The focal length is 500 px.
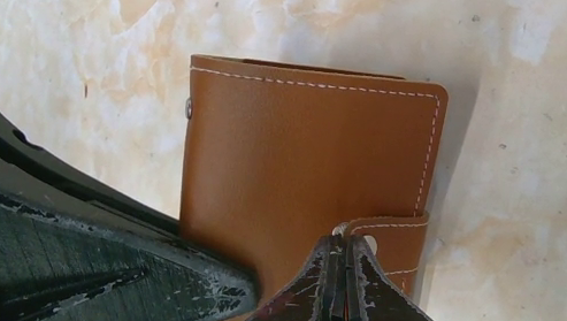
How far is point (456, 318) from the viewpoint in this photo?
166mm

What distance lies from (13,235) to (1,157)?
0.030 meters

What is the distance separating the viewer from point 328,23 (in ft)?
0.658

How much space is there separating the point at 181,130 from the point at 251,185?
0.395 feet

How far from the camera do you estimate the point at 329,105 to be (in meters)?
0.144

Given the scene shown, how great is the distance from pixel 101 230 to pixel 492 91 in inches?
5.02

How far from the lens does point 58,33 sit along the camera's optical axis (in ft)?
1.130

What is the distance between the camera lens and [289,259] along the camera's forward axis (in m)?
0.160

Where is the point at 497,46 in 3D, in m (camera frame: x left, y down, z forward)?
(-0.070, -0.037, 0.155)

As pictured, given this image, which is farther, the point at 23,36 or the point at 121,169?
the point at 23,36

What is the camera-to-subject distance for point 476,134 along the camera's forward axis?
16.0cm

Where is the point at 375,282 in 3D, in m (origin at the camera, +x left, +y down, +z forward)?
(-0.019, 0.026, 0.102)

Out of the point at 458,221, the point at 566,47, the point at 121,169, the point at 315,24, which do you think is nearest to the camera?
the point at 566,47

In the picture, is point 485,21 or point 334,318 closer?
point 334,318

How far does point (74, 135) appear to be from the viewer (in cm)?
33.6

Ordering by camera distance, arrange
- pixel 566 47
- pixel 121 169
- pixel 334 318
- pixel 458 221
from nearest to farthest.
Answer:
pixel 334 318, pixel 566 47, pixel 458 221, pixel 121 169

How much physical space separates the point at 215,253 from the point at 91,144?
190 millimetres

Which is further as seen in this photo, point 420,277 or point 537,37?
point 420,277

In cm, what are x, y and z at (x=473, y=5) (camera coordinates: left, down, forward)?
(-6.3, -5.2, 16.0)

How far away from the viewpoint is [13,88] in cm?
39.0

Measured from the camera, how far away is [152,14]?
0.278 meters

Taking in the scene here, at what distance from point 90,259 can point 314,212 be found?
66 millimetres

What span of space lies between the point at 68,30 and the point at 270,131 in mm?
239
